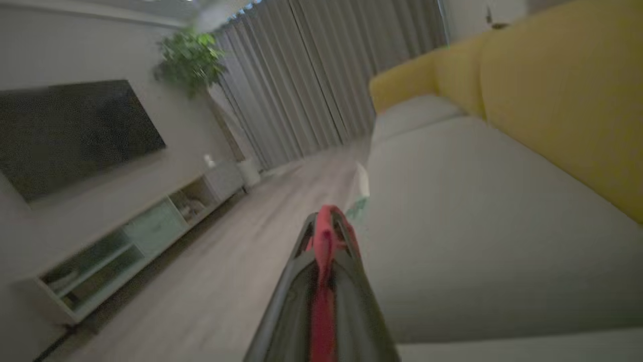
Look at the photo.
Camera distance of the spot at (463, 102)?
About 1.42 m
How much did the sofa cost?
Can't tell from the photo.
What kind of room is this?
A living room.
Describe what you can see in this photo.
A tilted, slightly blurry view shows a sofa with a yellow back and pale seat on the right, and a wall-mounted TV above a low cabinet on the left. A tall green plant stands near closed grey curtains at the far end. A dark gripper with a red part at its tip points into the scene from the bottom.
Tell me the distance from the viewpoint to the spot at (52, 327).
About 1.52 m
